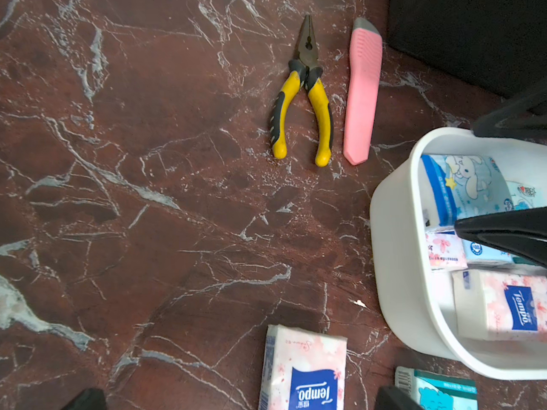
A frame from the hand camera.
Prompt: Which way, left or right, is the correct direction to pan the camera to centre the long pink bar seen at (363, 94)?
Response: right

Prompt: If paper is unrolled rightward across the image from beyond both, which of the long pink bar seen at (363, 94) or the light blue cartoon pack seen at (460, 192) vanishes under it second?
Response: the light blue cartoon pack

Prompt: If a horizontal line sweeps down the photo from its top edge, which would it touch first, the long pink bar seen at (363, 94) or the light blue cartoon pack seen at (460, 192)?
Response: the long pink bar

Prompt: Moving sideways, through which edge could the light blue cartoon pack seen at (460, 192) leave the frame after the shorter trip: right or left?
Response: right

